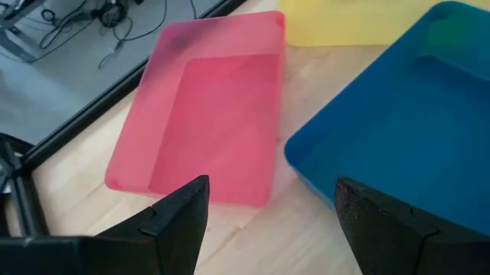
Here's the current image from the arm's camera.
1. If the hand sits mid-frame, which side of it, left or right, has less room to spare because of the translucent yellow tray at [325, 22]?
right
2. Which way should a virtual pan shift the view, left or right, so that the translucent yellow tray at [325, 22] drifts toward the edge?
left
